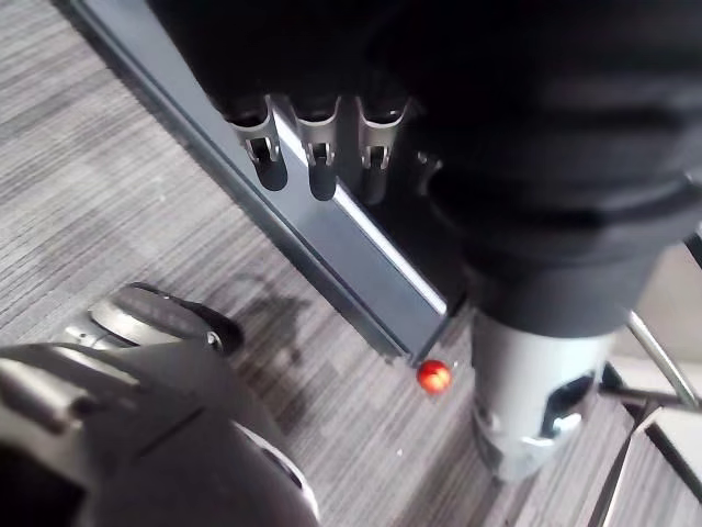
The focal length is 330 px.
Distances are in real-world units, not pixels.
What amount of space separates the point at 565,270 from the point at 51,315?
0.612 meters

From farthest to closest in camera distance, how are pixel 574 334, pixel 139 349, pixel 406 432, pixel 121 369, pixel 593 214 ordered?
pixel 406 432 → pixel 139 349 → pixel 121 369 → pixel 574 334 → pixel 593 214

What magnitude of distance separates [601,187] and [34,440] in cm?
15.9

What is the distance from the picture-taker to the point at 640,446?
0.906 meters

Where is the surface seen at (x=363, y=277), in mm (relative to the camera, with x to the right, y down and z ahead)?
(3, 5, 467)

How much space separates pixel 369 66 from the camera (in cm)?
7.0

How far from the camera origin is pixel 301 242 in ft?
1.478

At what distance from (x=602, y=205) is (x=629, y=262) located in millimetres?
18

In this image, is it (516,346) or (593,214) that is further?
(516,346)

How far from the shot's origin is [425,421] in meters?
0.630

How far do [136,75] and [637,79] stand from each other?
54.0 centimetres

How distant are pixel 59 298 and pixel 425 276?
20.41 inches

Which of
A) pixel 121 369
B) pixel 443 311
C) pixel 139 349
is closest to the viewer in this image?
pixel 121 369

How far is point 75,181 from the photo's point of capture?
19.41 inches

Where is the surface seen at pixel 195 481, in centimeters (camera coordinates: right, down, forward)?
(-5.6, 7.0, 11.3)

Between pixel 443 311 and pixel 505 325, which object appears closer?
pixel 505 325

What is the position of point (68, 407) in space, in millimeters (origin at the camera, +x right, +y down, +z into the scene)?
(-98, 45, 110)

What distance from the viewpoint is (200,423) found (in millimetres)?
143

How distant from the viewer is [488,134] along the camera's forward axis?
0.063 metres

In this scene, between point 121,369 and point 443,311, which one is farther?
point 443,311

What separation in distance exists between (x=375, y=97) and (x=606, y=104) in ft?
0.185

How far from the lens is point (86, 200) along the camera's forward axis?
494 millimetres

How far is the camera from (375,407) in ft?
1.967
